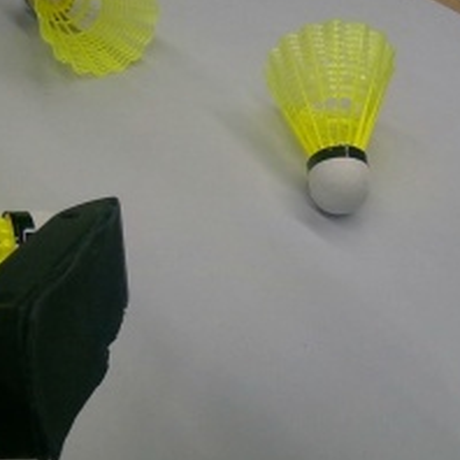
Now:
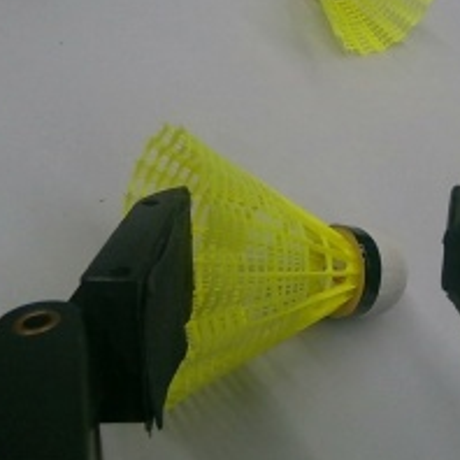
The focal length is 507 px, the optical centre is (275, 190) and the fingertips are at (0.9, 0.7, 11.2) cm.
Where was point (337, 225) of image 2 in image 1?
[7, 212]
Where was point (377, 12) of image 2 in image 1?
[115, 38]
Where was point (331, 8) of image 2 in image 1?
[57, 39]
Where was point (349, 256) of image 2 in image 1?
[6, 234]
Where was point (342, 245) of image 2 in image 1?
out of view
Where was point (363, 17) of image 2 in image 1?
[103, 44]
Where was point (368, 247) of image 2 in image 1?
[22, 225]
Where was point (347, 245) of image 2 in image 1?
[5, 225]
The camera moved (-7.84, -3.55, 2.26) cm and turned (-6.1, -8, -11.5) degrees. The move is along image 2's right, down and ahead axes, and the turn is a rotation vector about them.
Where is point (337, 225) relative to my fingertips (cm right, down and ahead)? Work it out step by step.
Match in image 1: (7, 212)
Lens distortion: small
Corrected for the turn = (7, 212) rotated by (6.1, 8, 11.5) degrees = (96, 114)
Parallax in x = 96 - 337 = -241 px
Pixels from centre = 96 - 275 = -179 px
Depth = (focal length * move right - pixels from centre * move ahead) / parallax = (507 * (-7.84) - (-179) * 2.26) / (-241) = (-3974.88 - (-404.54)) / (-241) = -3570.34 / (-241) = 14.8 cm
Right of the camera = (x - centre x) * depth / focal length = (337 - 275) * 14.8 / 507 = 1.8 cm
Down from the camera = (y - centre y) * depth / focal length = (225 - 190) * 14.8 / 507 = 1.0 cm
From the fingertips = (right, down, depth) - fingertips = (1.8, 1.0, 14.8) - (0.9, 0.7, 11.2) = (0.9, 0.3, 3.6) cm
Would closing now pinch that exact spot? no
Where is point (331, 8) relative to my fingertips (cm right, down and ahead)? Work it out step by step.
Match in image 1: (57, 39)
Lens distortion: small
Corrected for the turn = (57, 39) rotated by (6.1, 8, 11.5) degrees = (168, -47)
Parallax in x = 168 - 331 = -163 px
Pixels from centre = 168 - 275 = -107 px
Depth = (focal length * move right - pixels from centre * move ahead) / parallax = (507 * (-7.84) - (-107) * 2.26) / (-163) = (-3974.88 - (-241.82)) / (-163) = -3733.06 / (-163) = 22.9 cm
Right of the camera = (x - centre x) * depth / focal length = (331 - 275) * 22.9 / 507 = 2.5 cm
Down from the camera = (y - centre y) * depth / focal length = (8 - 190) * 22.9 / 507 = -8.2 cm
From the fingertips = (right, down, depth) - fingertips = (2.5, -8.2, 22.9) - (0.9, 0.7, 11.2) = (1.6, -8.9, 11.7) cm
Would closing now pinch that exact spot? no
